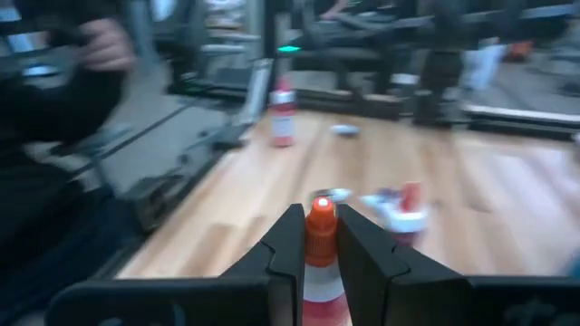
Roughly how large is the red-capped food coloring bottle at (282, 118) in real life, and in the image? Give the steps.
Actual size ≈ 11.8 cm
Edge pixels: (282, 77), (282, 147)
Size in the image = 147 - 77 = 70 px
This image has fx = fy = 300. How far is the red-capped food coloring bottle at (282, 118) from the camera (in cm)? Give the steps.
Distance from the camera = focal length × actual size / size in the image = 300 × 11.8 / 70 = 50.6 cm
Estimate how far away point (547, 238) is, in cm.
34.8
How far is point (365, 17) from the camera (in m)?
1.153
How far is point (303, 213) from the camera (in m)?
0.097
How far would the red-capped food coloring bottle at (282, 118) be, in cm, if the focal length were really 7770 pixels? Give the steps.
Distance from the camera = focal length × actual size / size in the image = 7770 × 11.8 / 70 = 1309.8 cm
